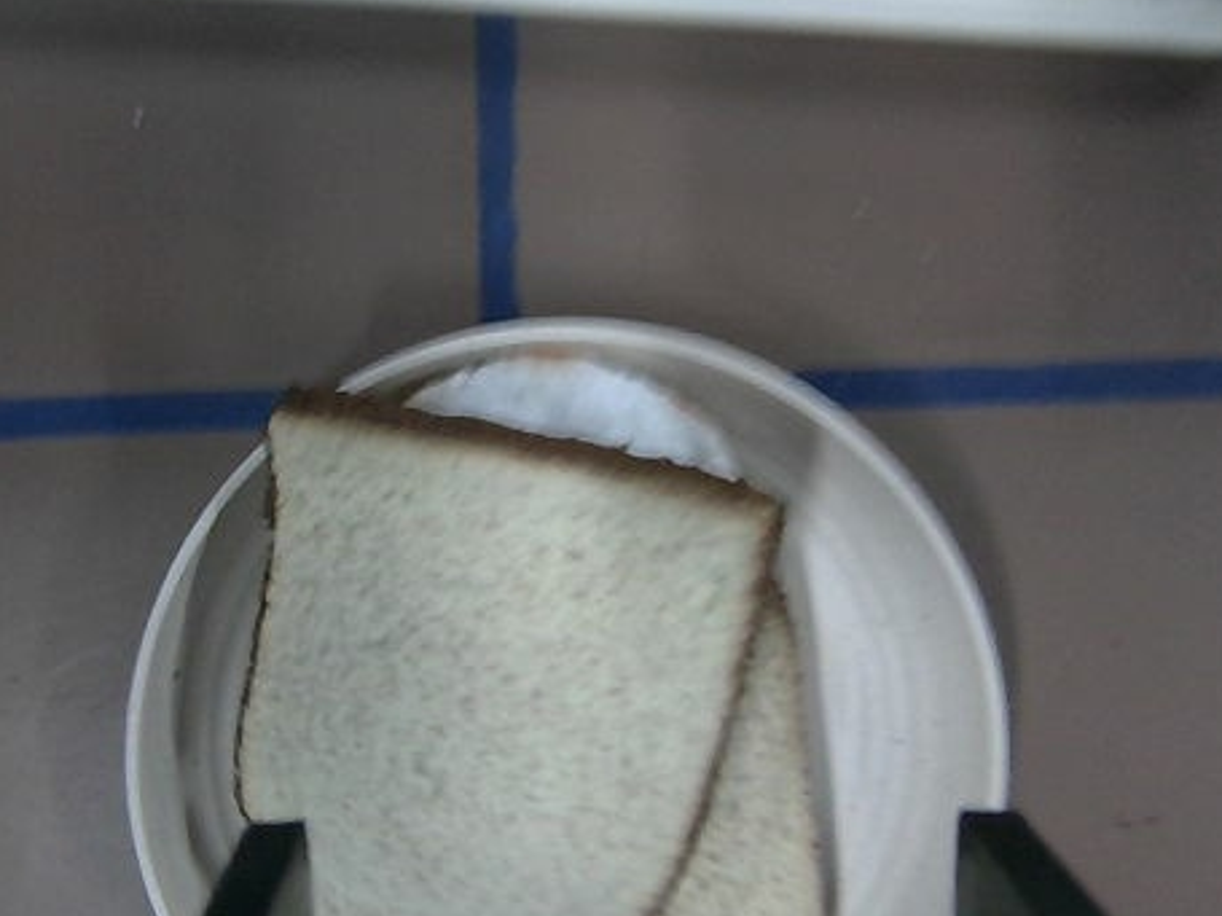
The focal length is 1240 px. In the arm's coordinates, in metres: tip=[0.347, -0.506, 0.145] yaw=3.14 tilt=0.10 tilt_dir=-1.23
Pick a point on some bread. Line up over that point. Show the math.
Bread: pixel (490, 702)
Going straight down, the gripper lands at: (611, 694)
Gap right in the image: about -0.026 m
Gap up in the image: about -0.003 m
Image right, in the arm's axes = (cos(yaw), sin(yaw)) = (cos(3.14), sin(3.14)) = (-1.000, 0.002)
Image up, in the arm's axes = (-sin(yaw), cos(yaw)) = (-0.002, -1.000)
Move = gap right * image right + gap up * image up = -0.026 * (-1.000, 0.002) + (-0.003) * (-0.002, -1.000) = (0.026, 0.003) m
Target = tip + move = (0.347, -0.506) + (0.026, 0.003) = (0.373, -0.503) m
Length of the move = sqrt(0.026^2 + 0.003^2) = 0.026 m
Lined up before moving (within 0.02 m)? 0.026 >= 0.02, so no
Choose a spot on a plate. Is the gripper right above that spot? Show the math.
Plate: pixel (901, 683)
Going straight down, the gripper lands at: (611, 694)
Gap right in the image: about 0.069 m
Gap up in the image: about -0.008 m
Image right, in the arm's axes = (cos(yaw), sin(yaw)) = (cos(3.14), sin(3.14)) = (-1.000, 0.002)
Image up, in the arm's axes = (-sin(yaw), cos(yaw)) = (-0.002, -1.000)
Move = gap right * image right + gap up * image up = 0.069 * (-1.000, 0.002) + (-0.008) * (-0.002, -1.000) = (-0.069, 0.008) m
Target = tip + move = (0.347, -0.506) + (-0.069, 0.008) = (0.278, -0.498) m
Length of the move = sqrt((-0.069)^2 + 0.008^2) = 0.069 m
Lined up (within 0.02 m)? 0.069 >= 0.02, so no
